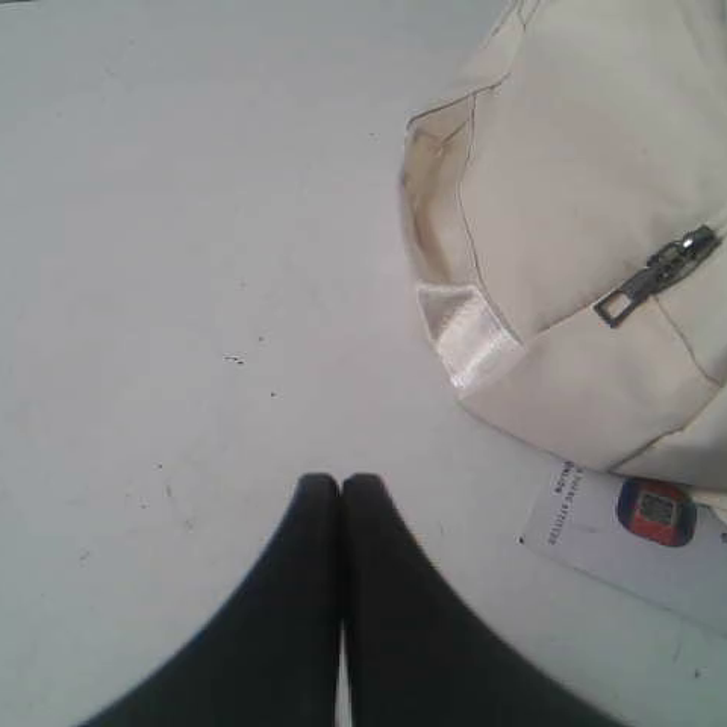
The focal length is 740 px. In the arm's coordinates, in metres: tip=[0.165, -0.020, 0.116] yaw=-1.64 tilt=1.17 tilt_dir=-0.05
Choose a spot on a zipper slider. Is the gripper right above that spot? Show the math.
Zipper slider: pixel (670, 265)
Spot straight below the gripper: below the image
Error right in the image: about 0.104 m
Error up in the image: about 0.120 m
Image right, in the arm's axes = (cos(yaw), sin(yaw)) = (cos(-1.64), sin(-1.64)) = (-0.069, -0.998)
Image up, in the arm's axes = (-sin(yaw), cos(yaw)) = (0.998, -0.069)
Move = error right * image right + error up * image up = 0.104 * (-0.069, -0.998) + 0.120 * (0.998, -0.069) = (0.113, -0.112) m
Target = tip + move = (0.165, -0.020) + (0.113, -0.112) = (0.278, -0.132) m
Distance to move = sqrt(0.113^2 + (-0.112)^2) = 0.159 m
Lined up (within 0.02 m)? 0.159 >= 0.02, so no
